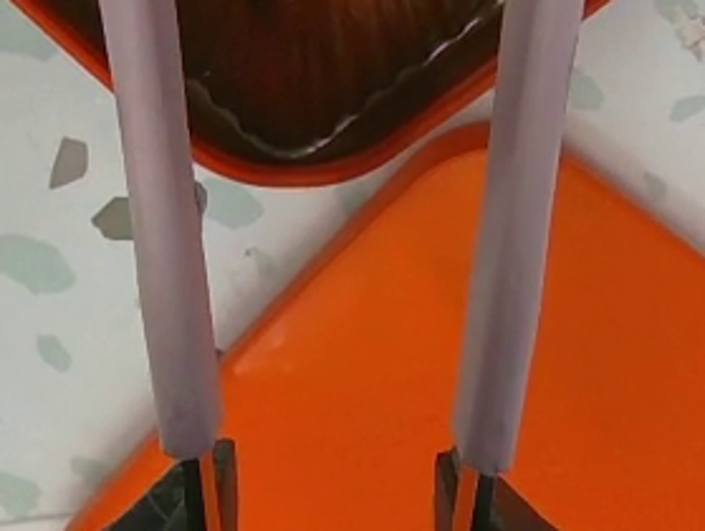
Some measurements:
<question>Could you tell me how far apart point (390, 195) and point (531, 77) really are (centimeters)? Number only.</question>
<answer>11</answer>
<question>From the camera's point of view, is point (94, 31) more than 6cm away? Write 1 for yes and 0 for no.</question>
<answer>1</answer>
<question>What's the distance from my viewpoint to point (390, 195) (centimeters)? Number only.</question>
<answer>21</answer>
<question>Is point (531, 77) more distant from the camera than 14cm? Write 1 for yes and 0 for no.</question>
<answer>0</answer>
<question>Let me know the depth of point (198, 499). I need it in centimeters. Number only.</question>
<answer>11</answer>
<question>please estimate depth for point (640, 201)
I need it in centimeters. Number only.</question>
<answer>22</answer>
<question>Could you estimate how far point (367, 395) is from the camera (centimeters)? Number only.</question>
<answer>25</answer>
